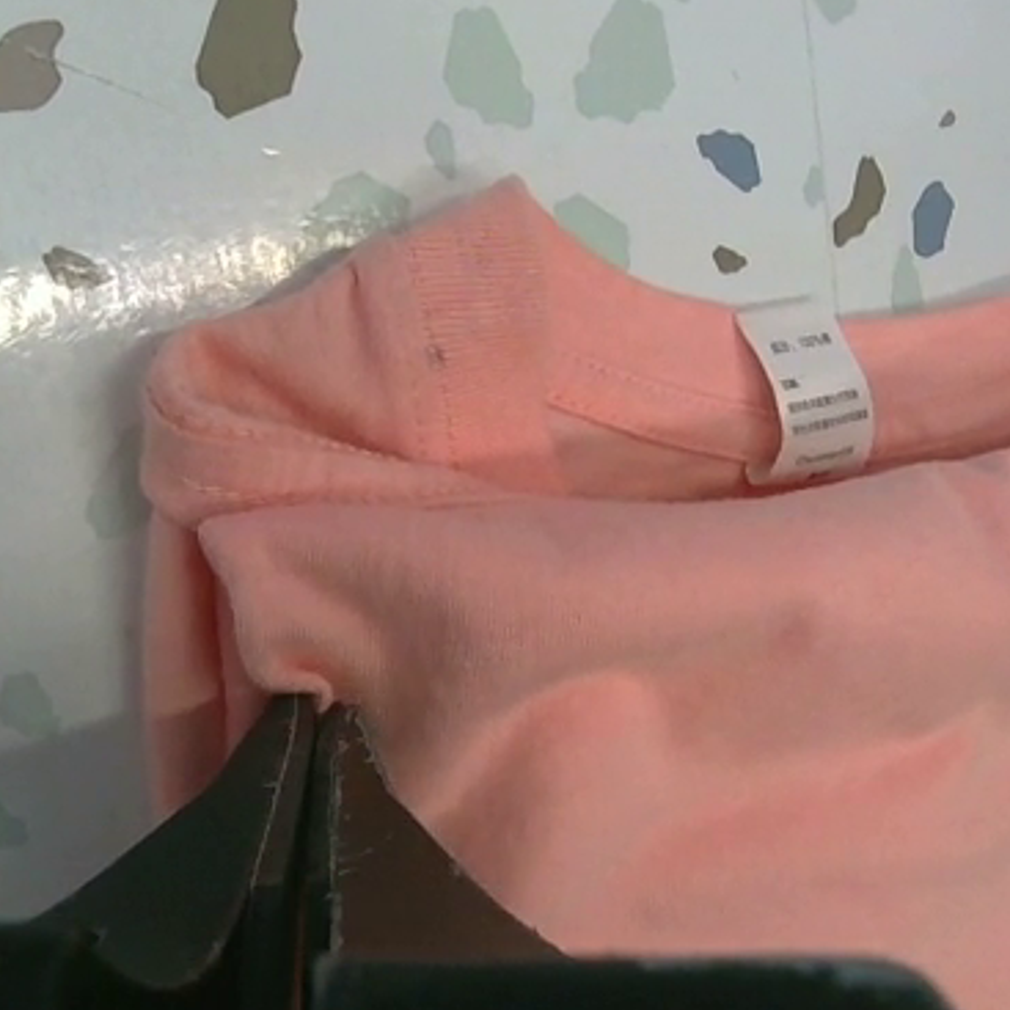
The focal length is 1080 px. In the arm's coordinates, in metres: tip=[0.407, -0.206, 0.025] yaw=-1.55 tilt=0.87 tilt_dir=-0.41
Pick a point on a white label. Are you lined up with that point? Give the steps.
White label: at (815, 375)
Where the gripper would land, going straight down: (280, 705)
Offset right in the picture ≈ 0.098 m
Offset up in the picture ≈ 0.052 m
Picture right, in the arm's axes = (cos(yaw), sin(yaw)) = (cos(-1.55), sin(-1.55)) = (0.021, -1.000)
Picture up, in the arm's axes = (-sin(yaw), cos(yaw)) = (1.000, 0.021)
Move = offset right × picture right + offset up × picture up = 0.098 × (0.021, -1.000) + 0.052 × (1.000, 0.021) = (0.054, -0.097) m
New position = tip + move = (0.407, -0.206) + (0.054, -0.097) = (0.461, -0.303) m
Distance to move = √(0.054² + (-0.097)²) = 0.111 m
Lined up (within 0.02 m)? 0.111 ≥ 0.02, so no
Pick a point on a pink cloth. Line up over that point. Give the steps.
Pink cloth: at (876, 711)
Where the gripper would land, going straight down: (280, 705)
Offset right in the picture ≈ 0.093 m
Offset up in the picture ≈ -0.004 m
Picture right, in the arm's axes = (cos(yaw), sin(yaw)) = (cos(-1.55), sin(-1.55)) = (0.021, -1.000)
Picture up, in the arm's axes = (-sin(yaw), cos(yaw)) = (1.000, 0.021)
Move = offset right × picture right + offset up × picture up = 0.093 × (0.021, -1.000) + (-0.004) × (1.000, 0.021) = (-0.002, -0.093) m
New position = tip + move = (0.407, -0.206) + (-0.002, -0.093) = (0.405, -0.299) m
Distance to move = √((-0.002)² + (-0.093)²) = 0.093 m
Lined up already (within 0.02 m)? 0.093 ≥ 0.02, so no
